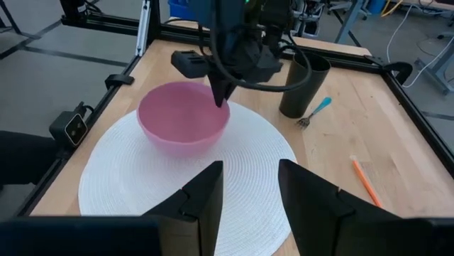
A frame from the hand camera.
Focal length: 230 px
Query: Holding the gripper in place, does the dark cup located at 296,98 have to shift left to align with it horizontally? Answer yes or no.
Result: Yes
Query: So in this frame, is the orange stick located at 358,170 off to the left or the right of the gripper?
Result: Right
Query: In image coordinates, must the orange stick located at 358,170 move up or down to reach the dark cup located at 296,98?
Result: Up
Query: Does a 16cm forward stroke of the gripper leave the fingertips short of the dark cup located at 296,98? Answer yes or no.
Result: Yes
